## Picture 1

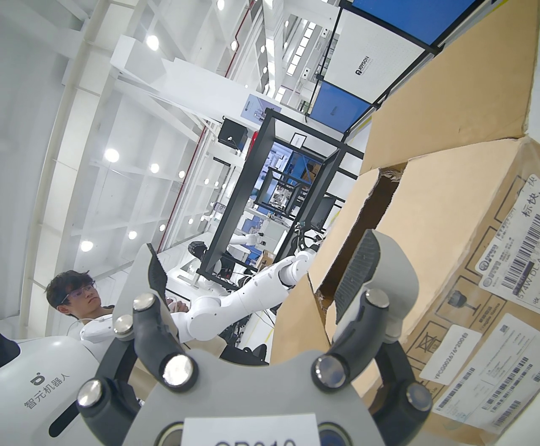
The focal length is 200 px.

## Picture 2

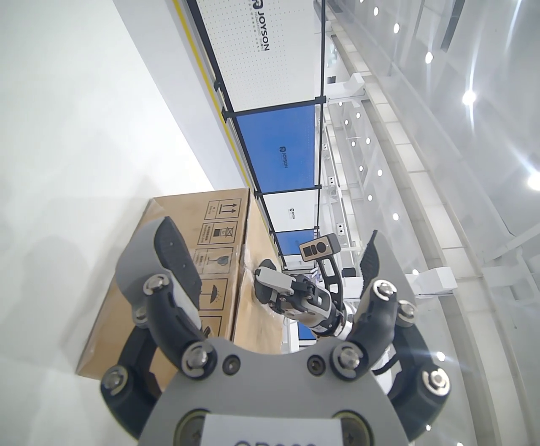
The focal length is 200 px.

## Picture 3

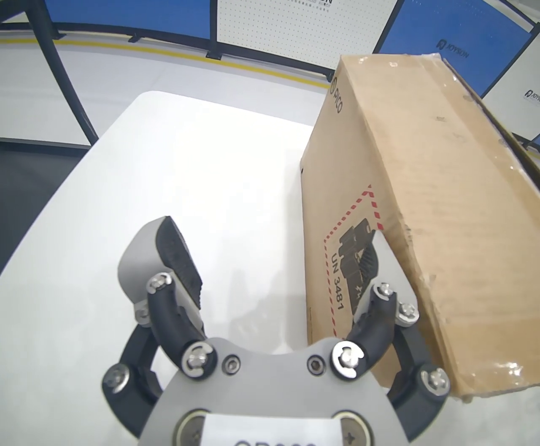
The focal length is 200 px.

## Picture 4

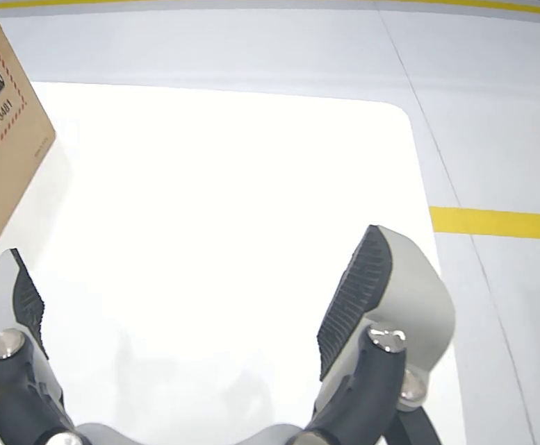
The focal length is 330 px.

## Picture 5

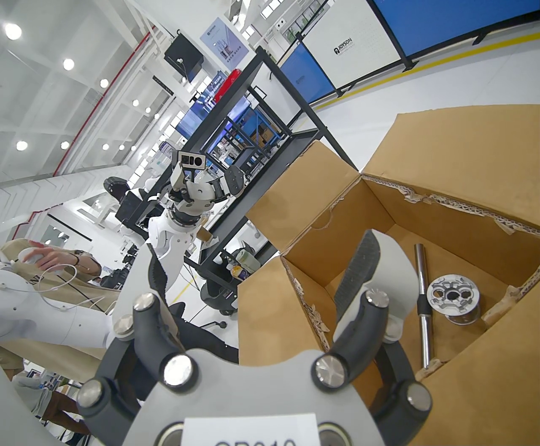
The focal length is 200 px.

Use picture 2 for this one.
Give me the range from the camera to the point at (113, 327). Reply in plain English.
By my estimate, the point at (113, 327) is 8.3in from the camera.
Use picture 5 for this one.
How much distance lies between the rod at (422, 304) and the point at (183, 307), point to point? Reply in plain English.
The vector from the rod at (422, 304) to the point at (183, 307) has a length of 50.8in.
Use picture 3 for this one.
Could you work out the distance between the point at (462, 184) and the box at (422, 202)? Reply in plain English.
In the real scene, the point at (462, 184) and the box at (422, 202) are separated by 1.6in, point to point.
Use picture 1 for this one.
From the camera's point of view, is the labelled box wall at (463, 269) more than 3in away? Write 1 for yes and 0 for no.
1
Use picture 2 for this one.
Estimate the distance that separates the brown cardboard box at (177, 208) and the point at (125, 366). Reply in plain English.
The point at (125, 366) lies at a distance from the brown cardboard box at (177, 208) of about 9.2in.
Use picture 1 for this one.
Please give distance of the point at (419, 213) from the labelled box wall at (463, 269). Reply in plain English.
The straight-line distance between the point at (419, 213) and the labelled box wall at (463, 269) is 2.7in.
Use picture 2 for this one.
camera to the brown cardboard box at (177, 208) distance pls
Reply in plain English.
The distance from the camera to the brown cardboard box at (177, 208) is 10.8in.
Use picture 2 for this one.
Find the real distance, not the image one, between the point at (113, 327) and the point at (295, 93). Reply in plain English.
The straight-line distance between the point at (113, 327) and the point at (295, 93) is 95.7in.
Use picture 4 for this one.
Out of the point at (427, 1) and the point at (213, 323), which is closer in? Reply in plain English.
Of the point at (427, 1) and the point at (213, 323), nearest the camera position is the point at (213, 323).
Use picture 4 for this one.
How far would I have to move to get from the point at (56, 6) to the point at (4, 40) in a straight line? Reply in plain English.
distance from the point at (56, 6) to the point at (4, 40) is roughly 83.1in
